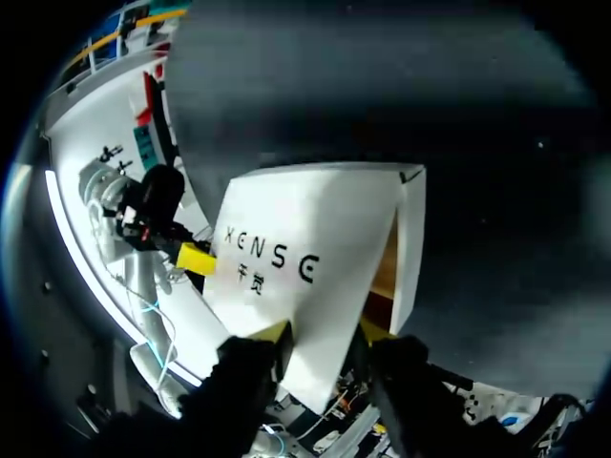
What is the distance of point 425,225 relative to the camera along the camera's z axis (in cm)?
12.9

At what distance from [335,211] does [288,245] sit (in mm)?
39

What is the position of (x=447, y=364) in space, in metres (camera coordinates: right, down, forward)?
(0.167, 0.157, 0.187)

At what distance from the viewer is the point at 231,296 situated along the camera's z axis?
166 millimetres

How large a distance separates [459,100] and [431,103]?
0.018 metres

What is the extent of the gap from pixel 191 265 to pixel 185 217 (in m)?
2.943

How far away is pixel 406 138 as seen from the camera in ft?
0.342

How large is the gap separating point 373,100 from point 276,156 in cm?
12.5

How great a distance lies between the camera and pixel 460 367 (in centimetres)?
17.1

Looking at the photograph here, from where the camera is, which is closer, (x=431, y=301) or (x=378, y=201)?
(x=378, y=201)

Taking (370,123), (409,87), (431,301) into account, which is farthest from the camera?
(431,301)

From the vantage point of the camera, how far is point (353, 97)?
108mm

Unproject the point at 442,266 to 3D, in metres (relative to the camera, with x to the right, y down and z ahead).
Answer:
(0.096, 0.017, 0.135)

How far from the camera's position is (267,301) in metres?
0.132

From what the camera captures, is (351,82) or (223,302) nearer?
(351,82)

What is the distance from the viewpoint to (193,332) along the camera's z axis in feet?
9.229

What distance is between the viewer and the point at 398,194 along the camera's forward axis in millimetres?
85

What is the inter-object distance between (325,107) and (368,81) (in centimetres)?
4.3

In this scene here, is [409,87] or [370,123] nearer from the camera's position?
[409,87]

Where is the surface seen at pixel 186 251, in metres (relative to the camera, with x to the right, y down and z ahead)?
(-0.135, 0.006, 0.172)

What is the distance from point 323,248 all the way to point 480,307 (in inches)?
5.67

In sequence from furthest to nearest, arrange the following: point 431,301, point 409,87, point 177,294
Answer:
point 177,294 → point 431,301 → point 409,87

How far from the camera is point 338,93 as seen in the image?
11.3 cm
